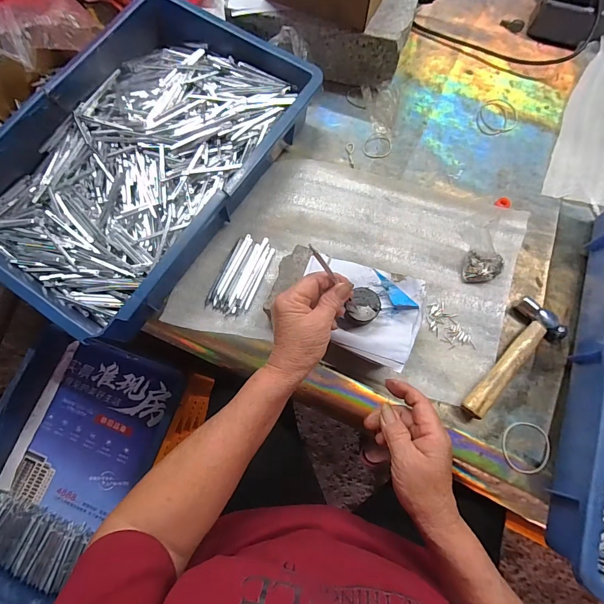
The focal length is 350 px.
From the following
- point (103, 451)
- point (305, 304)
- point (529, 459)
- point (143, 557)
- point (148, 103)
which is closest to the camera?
point (143, 557)

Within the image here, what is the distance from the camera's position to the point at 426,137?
513 mm

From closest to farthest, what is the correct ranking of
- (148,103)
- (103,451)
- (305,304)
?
(305,304) → (148,103) → (103,451)

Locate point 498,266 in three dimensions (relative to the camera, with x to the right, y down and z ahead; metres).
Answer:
(0.235, -0.041, 0.444)

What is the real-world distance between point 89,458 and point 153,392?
6.07 inches

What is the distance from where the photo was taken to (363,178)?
0.477 m

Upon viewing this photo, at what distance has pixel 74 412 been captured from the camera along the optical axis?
0.629m

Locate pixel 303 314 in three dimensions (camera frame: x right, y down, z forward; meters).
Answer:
(0.000, 0.013, 0.332)

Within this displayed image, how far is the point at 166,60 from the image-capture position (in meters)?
0.491

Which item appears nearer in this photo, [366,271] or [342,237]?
[366,271]

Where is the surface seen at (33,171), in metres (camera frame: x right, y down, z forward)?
(-0.356, -0.171, 0.452)

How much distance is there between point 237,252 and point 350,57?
31.2 centimetres

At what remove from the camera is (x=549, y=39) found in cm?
55.2

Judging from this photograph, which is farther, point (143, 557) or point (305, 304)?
point (305, 304)

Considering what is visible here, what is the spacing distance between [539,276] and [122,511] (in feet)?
1.698

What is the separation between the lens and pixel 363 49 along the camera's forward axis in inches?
18.99

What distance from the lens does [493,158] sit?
50.7 cm

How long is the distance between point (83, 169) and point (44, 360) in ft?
1.228

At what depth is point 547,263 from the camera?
1.522ft

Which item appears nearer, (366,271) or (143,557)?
(143,557)

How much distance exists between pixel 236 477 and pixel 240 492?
0.637ft

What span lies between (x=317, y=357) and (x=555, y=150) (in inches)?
17.77

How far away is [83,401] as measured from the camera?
636 mm
